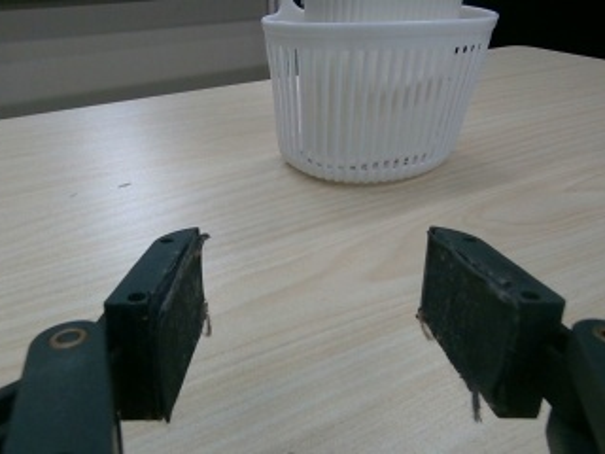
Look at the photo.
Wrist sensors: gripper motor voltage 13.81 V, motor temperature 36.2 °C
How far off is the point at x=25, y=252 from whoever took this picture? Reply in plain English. About 0.214 m from the camera.
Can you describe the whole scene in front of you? I see a light wood-grain tabletop with a slatted white plastic basket standing toward the back, and another white ribbed item inside it. My two dark gripper fingers are open in the foreground, with nothing between them.
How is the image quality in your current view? The image is a little soft and grainy, but the main things are clear enough to make out.
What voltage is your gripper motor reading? My gripper motor voltage is reading 13.81 V.
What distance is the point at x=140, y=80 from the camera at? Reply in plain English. Roughly 1.452 m.
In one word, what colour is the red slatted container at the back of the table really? White
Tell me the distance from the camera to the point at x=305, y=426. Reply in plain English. Looks like 0.137 m.
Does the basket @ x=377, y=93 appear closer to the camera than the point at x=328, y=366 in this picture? no
